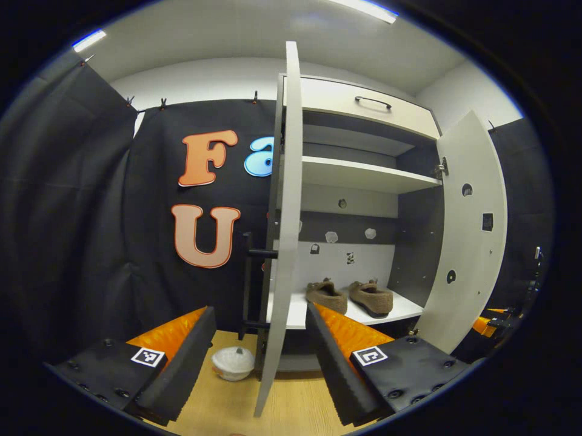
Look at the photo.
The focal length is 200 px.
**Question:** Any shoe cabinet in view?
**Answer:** Yes

